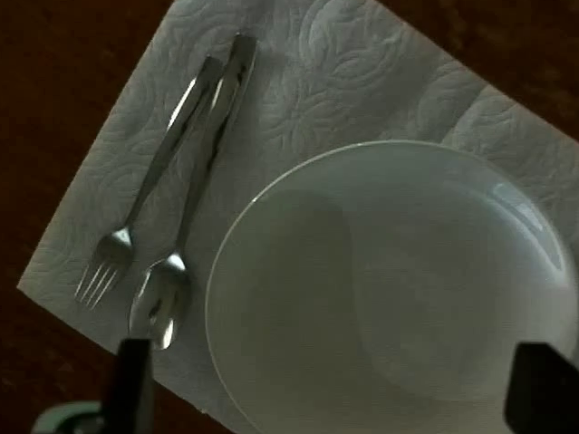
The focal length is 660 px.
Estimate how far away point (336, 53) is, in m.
0.38
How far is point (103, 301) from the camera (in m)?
0.46
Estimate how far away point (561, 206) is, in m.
0.39
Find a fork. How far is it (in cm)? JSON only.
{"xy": [107, 269], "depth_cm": 45.1}
